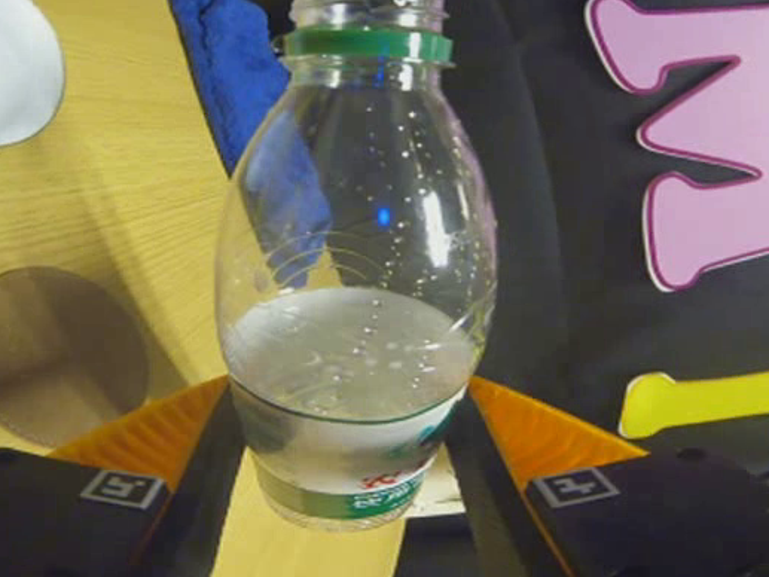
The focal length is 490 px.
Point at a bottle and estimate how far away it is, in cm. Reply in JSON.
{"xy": [359, 213], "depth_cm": 9.1}
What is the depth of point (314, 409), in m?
0.103
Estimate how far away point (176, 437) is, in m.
0.106
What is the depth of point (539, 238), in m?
0.571
